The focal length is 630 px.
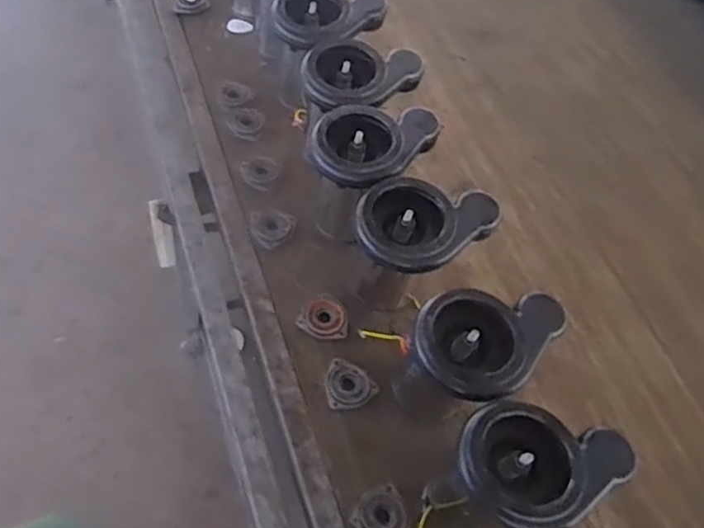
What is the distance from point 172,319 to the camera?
1696 mm

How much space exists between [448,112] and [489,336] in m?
0.468

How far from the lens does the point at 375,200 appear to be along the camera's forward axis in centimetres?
77.0

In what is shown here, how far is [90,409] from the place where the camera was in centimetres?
159.4

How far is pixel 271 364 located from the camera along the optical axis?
0.854 m

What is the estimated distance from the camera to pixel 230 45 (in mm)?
1137

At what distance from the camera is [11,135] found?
2.014 m

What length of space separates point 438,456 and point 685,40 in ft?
3.059

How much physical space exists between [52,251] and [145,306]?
0.347m

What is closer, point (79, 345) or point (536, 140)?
point (536, 140)

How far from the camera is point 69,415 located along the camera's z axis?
1.572 m

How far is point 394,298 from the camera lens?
898 millimetres

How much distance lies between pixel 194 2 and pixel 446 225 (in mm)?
747

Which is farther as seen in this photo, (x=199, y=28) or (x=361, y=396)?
(x=199, y=28)

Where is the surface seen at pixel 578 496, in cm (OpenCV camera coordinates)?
(20.9, 22.0, 64.5)

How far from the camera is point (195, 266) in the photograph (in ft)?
2.977

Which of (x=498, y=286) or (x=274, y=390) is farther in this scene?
(x=498, y=286)

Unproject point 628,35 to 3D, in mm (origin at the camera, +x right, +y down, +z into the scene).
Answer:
(493, -418, 1245)

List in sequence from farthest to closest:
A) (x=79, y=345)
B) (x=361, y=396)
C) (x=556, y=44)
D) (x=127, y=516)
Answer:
(x=79, y=345) → (x=127, y=516) → (x=556, y=44) → (x=361, y=396)

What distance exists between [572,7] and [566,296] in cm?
61.1

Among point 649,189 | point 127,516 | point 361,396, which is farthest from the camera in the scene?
point 127,516

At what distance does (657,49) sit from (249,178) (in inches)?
30.95

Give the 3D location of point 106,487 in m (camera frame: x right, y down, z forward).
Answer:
(-0.617, 0.562, 1.513)
